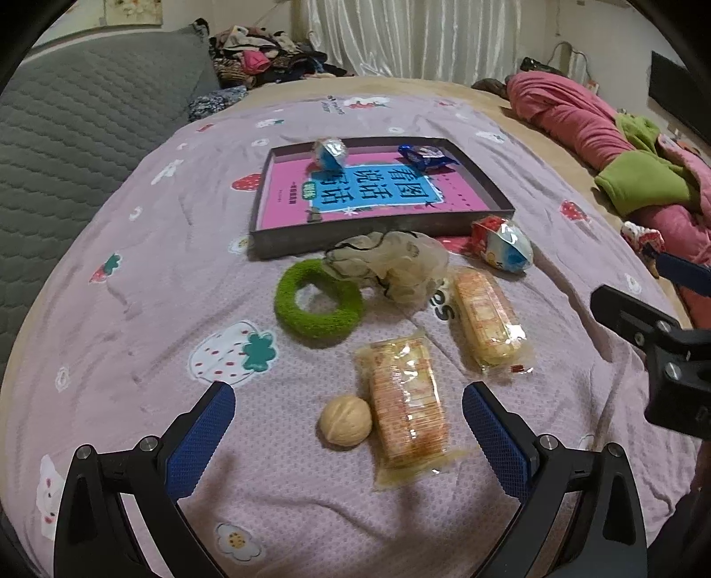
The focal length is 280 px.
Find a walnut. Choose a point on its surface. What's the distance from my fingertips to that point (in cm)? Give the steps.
Where the fingertips would meet: pixel (350, 376), depth: about 13.1 cm
Walnut: pixel (346, 420), depth: about 15.1 cm
Ahead = object depth - fingertip depth = 15.1 - 13.1 = 2.0 cm
Right of the fingertips: about -0.3 cm
Down from the fingertips: about 3.3 cm
Total distance = sqrt(ahead^2 + right^2 + down^2) = sqrt(2.0^2 + (-0.3)^2 + 3.3^2) = 3.9 cm
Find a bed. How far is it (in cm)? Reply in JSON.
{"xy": [133, 275], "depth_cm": 25.3}
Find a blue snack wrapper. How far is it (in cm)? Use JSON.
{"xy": [425, 157], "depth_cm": 35.4}
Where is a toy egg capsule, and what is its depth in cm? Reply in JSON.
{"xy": [505, 249], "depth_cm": 22.3}
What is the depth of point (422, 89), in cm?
91.1
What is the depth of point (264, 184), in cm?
33.5
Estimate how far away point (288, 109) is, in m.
0.617
